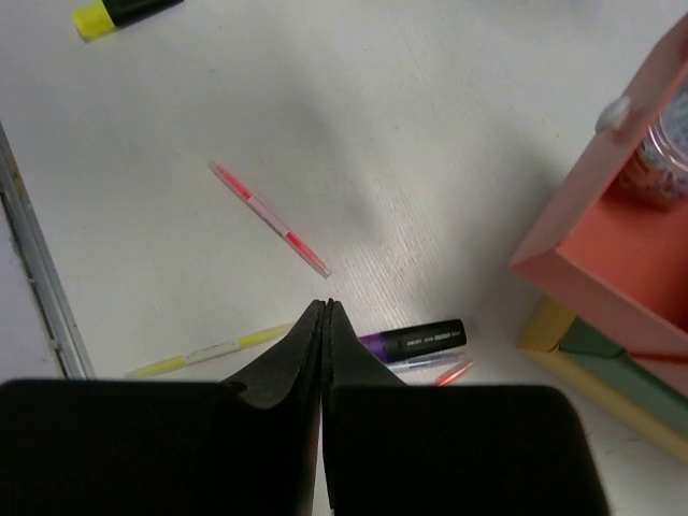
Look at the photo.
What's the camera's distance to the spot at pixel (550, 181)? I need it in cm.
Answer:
Roughly 40.4 centimeters
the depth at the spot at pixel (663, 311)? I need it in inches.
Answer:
Roughly 8.9 inches
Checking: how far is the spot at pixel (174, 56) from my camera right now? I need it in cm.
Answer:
Roughly 41.2 centimeters
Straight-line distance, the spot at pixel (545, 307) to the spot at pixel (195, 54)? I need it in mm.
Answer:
Roughly 409 millimeters
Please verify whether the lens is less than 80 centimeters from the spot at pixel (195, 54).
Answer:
Yes
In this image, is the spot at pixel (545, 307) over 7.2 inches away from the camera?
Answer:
Yes
